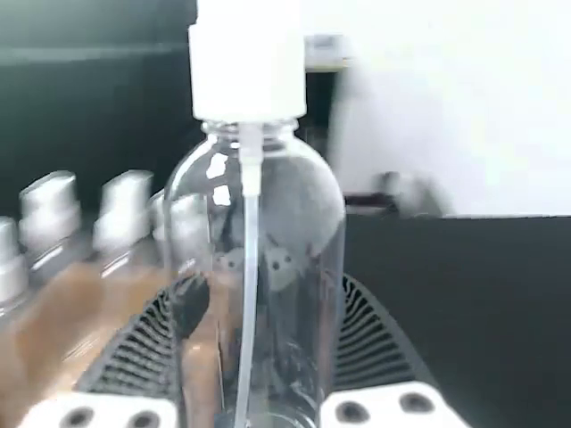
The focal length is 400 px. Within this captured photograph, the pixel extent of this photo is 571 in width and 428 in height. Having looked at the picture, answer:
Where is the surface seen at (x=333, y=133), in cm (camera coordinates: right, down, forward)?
(23.5, -34.1, 179.6)

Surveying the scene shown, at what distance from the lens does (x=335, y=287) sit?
0.137 metres

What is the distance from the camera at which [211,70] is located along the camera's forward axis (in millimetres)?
107

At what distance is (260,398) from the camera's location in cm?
12.9

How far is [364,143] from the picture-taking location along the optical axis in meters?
1.677

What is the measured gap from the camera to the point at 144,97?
0.706 meters

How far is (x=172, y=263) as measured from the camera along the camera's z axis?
128 millimetres

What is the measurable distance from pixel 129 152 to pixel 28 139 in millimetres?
150

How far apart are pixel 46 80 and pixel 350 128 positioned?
4.279 feet

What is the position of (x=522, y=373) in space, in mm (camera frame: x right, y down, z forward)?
(172, 116, 288)

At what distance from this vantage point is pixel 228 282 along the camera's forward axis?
0.119m

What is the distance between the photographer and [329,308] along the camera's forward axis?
5.27 inches

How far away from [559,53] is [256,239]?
104.5cm

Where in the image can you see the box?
[53, 312]

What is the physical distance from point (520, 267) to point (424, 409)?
0.334 meters

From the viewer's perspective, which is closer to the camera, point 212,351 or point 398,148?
point 212,351

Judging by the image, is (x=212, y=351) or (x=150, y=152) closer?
(x=212, y=351)

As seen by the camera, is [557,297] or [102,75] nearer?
[557,297]
